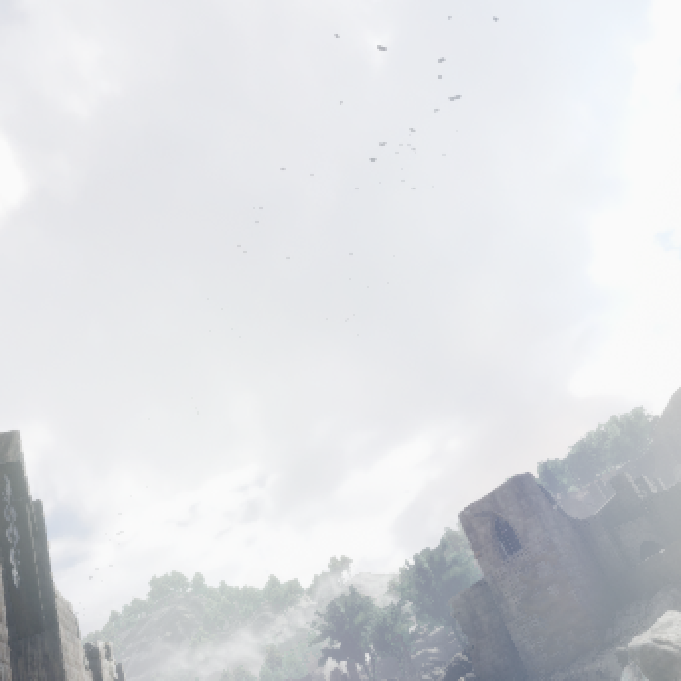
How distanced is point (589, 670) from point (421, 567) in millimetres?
42594

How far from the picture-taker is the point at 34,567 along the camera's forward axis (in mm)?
4297

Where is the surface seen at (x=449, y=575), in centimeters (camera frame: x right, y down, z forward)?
(1364, 2844, 7362)

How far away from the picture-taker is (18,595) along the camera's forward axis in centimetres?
429

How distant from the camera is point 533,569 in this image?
1534 inches

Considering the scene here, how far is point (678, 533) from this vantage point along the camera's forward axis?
4191 centimetres

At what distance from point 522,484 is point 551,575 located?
5.92m

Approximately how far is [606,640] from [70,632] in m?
28.5

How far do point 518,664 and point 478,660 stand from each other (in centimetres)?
332

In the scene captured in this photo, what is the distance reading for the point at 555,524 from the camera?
131 feet

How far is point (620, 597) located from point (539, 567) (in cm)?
559

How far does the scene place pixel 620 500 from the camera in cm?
4566

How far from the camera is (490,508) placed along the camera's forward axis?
4214 centimetres

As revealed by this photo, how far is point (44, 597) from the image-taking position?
4.55 metres

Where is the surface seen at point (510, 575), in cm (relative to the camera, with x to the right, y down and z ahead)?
(1160, 1579, 4033)

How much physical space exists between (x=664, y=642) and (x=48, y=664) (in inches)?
920

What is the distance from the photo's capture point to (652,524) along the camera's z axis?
42.2 meters

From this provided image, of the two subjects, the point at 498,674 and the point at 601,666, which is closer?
the point at 601,666

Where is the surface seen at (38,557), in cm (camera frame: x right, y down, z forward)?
(-203, 154, 468)
